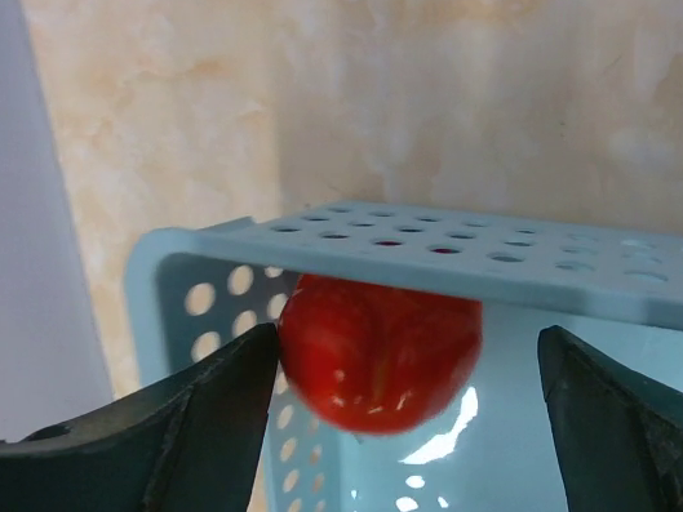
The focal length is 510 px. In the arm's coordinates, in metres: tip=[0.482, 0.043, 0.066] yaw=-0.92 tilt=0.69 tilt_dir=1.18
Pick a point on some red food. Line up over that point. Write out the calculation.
Red food: at (378, 357)
Spot straight below the gripper: (410, 340)
Offset right in the image ≈ 0.002 m
Offset up in the image ≈ 0.004 m
Image right, in the arm's axes = (cos(yaw), sin(yaw)) = (cos(-0.92), sin(-0.92)) = (0.606, -0.796)
Image up, in the arm's axes = (-sin(yaw), cos(yaw)) = (0.796, 0.606)
Move = offset right × image right + offset up × image up = 0.002 × (0.606, -0.796) + 0.004 × (0.796, 0.606) = (0.004, 0.001) m
Target = tip + move = (0.482, 0.043) + (0.004, 0.001) = (0.486, 0.044) m
Length of the move = √(0.004² + 0.001²) = 0.004 m
Lined up to begin with (within 0.02 m)? 0.004 < 0.02, so yes
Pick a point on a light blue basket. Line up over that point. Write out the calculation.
Light blue basket: at (456, 501)
Spot straight below the gripper: (410, 340)
Offset right in the image ≈ 0.003 m
Offset up in the image ≈ -0.090 m
Image right, in the arm's axes = (cos(yaw), sin(yaw)) = (cos(-0.92), sin(-0.92)) = (0.606, -0.796)
Image up, in the arm's axes = (-sin(yaw), cos(yaw)) = (0.796, 0.606)
Move = offset right × image right + offset up × image up = 0.003 × (0.606, -0.796) + (-0.090) × (0.796, 0.606) = (-0.070, -0.057) m
Target = tip + move = (0.482, 0.043) + (-0.070, -0.057) = (0.412, -0.014) m
Length of the move = √((-0.070)² + (-0.057)²) = 0.090 m
Lined up to begin with (within 0.02 m)? 0.090 ≥ 0.02, so no
